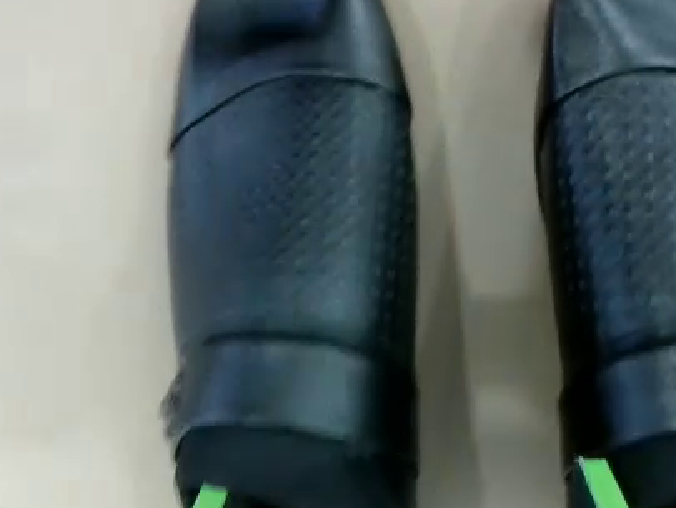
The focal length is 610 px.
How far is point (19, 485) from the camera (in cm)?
28.3
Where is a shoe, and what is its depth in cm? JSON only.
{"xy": [293, 244], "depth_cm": 16.2}
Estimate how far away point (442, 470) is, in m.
0.248
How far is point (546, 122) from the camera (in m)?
0.177
